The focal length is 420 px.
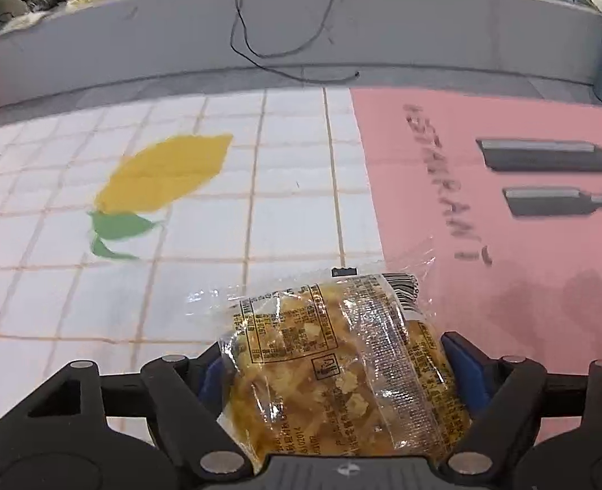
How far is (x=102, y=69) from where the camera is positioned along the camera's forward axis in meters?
1.24

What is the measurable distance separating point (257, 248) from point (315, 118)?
0.13 m

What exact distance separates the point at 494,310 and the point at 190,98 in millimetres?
285

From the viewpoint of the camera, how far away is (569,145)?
271mm

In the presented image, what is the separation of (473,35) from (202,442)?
139.4 centimetres

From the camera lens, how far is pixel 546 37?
3.643ft

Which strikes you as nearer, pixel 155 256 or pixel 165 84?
pixel 155 256

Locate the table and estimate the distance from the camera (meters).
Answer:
[64,292], 0.206 meters

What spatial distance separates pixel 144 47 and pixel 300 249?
1267 millimetres

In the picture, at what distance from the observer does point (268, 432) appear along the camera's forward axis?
0.369 feet

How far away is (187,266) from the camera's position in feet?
0.70

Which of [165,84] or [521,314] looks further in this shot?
[165,84]

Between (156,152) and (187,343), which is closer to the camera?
(187,343)

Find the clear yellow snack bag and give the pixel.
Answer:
[341, 371]

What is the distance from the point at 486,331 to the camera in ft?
0.59

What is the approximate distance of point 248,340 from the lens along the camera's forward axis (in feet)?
0.42

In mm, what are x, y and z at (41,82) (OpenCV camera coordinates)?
(-959, -573, 1245)

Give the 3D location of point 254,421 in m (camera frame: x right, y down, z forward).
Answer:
(-0.014, 0.050, 0.114)

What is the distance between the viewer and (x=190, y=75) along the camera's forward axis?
1276 millimetres
